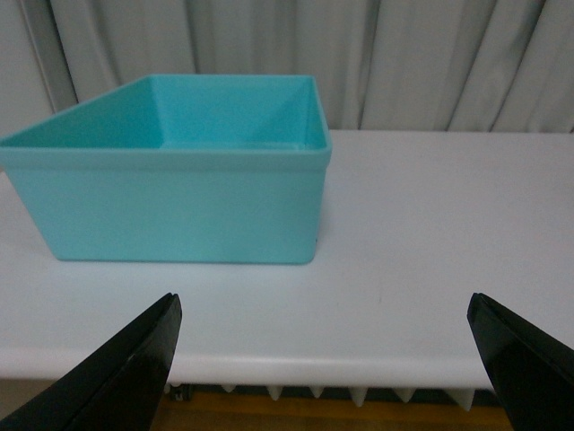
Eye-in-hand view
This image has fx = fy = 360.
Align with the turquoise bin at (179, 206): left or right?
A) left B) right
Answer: A
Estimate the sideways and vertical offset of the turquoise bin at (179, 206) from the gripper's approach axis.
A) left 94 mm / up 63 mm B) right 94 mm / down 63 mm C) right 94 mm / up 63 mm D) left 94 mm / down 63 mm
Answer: D
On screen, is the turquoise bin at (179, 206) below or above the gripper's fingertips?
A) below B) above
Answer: B
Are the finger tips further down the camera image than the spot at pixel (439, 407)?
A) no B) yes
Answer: A
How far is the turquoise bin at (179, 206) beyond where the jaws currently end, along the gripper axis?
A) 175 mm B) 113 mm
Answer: A
